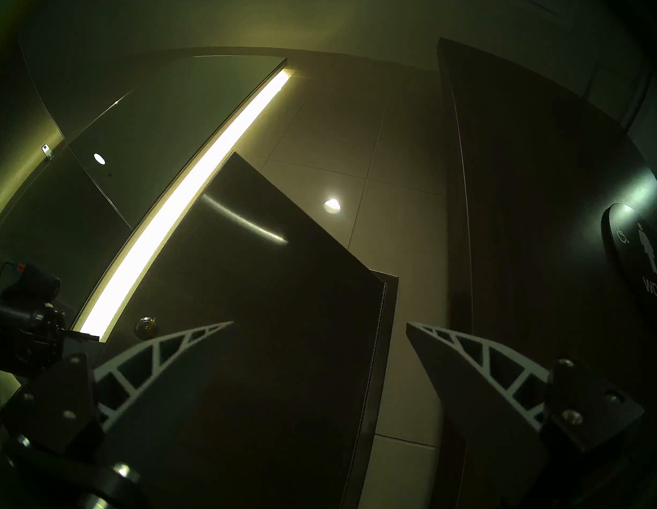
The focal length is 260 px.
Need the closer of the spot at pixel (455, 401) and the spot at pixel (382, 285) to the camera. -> Of the spot at pixel (455, 401) and the spot at pixel (382, 285), nearest the camera position is the spot at pixel (455, 401).
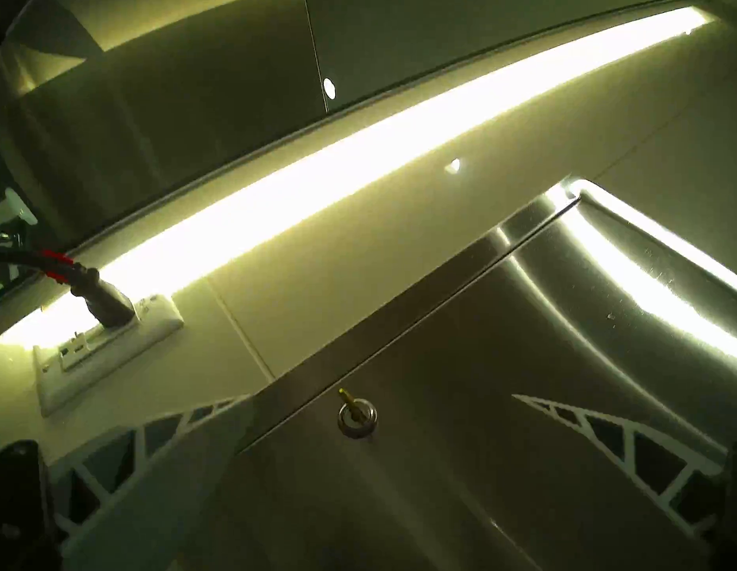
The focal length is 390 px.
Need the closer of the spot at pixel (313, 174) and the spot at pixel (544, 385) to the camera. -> Of the spot at pixel (313, 174) and the spot at pixel (544, 385), nearest the camera position is the spot at pixel (544, 385).
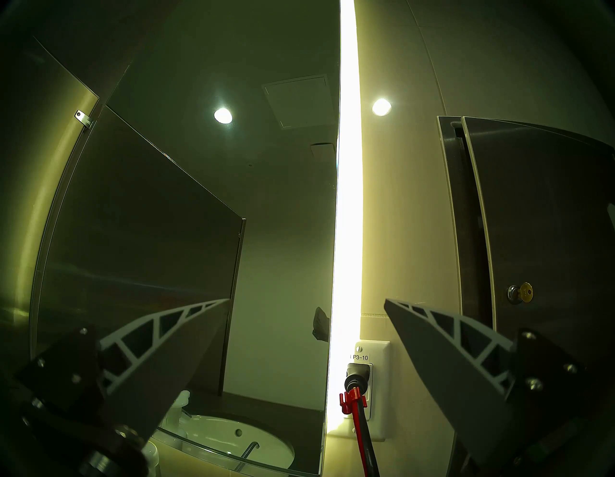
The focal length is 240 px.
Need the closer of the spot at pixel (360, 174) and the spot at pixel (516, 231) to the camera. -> Of the spot at pixel (360, 174) and the spot at pixel (516, 231), nearest the camera position is the spot at pixel (516, 231).
